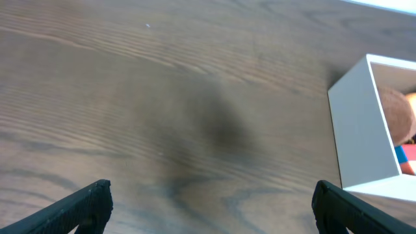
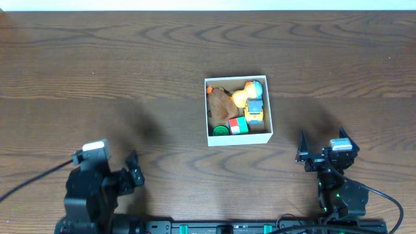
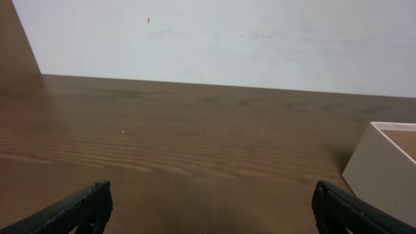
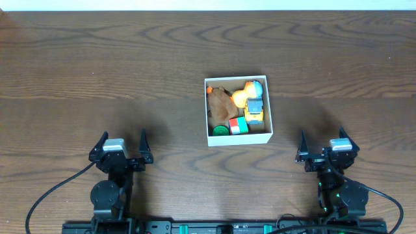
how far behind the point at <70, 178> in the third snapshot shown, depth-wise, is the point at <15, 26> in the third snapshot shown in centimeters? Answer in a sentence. Depth difference is 24.0 cm.
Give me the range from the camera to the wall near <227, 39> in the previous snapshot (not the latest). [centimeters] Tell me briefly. About 54.1 cm from the camera.
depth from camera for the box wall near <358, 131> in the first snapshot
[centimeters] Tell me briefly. Around 30.8 cm.
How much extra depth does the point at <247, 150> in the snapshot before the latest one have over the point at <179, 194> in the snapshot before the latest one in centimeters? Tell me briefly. Just about 8.5 cm.
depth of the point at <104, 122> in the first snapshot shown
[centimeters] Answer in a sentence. I'd estimate 33.4 cm.
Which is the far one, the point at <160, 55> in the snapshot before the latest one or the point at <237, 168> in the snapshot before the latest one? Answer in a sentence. The point at <160, 55> in the snapshot before the latest one is deeper.
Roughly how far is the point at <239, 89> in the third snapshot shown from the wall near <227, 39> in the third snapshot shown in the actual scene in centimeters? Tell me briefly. About 13.9 cm.
